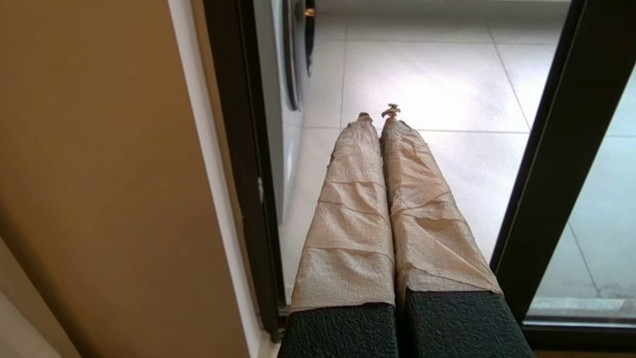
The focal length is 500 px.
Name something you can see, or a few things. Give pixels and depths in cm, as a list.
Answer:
- stile [577, 110]: 59.8 cm
- tan wall [36, 110]: 45.7 cm

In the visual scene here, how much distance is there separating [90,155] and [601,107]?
585 mm

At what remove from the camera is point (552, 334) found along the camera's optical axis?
0.943 meters

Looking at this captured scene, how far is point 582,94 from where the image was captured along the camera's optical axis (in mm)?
582

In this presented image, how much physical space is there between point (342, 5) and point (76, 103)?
167.8 cm

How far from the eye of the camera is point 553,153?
64.4cm

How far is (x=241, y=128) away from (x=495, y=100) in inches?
48.10

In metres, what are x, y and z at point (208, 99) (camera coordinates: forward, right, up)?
(0.521, -0.113, 0.084)

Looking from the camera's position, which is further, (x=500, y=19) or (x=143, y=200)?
(x=500, y=19)

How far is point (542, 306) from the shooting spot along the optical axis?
0.997 m

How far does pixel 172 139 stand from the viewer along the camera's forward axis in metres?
0.480

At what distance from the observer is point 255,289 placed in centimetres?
78.9

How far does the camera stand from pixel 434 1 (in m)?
1.934

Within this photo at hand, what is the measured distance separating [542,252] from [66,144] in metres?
0.692

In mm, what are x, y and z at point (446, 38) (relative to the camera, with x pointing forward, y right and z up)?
(1800, 480, 521)

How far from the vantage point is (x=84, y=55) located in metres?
0.420

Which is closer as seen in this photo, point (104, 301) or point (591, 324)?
point (104, 301)

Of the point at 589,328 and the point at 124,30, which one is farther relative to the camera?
the point at 589,328
